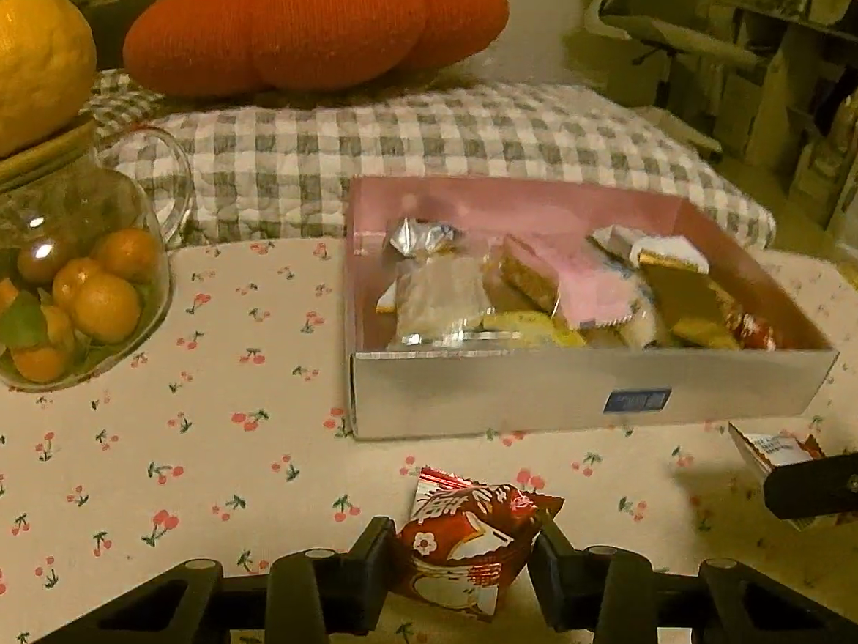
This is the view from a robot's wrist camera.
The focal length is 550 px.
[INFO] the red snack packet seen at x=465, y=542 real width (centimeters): 3.1
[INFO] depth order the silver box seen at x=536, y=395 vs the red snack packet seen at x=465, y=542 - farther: silver box
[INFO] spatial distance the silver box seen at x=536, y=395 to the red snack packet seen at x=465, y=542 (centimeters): 10.7
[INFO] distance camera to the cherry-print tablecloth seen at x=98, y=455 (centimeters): 21.3
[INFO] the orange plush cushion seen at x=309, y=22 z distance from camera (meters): 0.307
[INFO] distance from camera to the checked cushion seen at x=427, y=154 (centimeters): 36.9
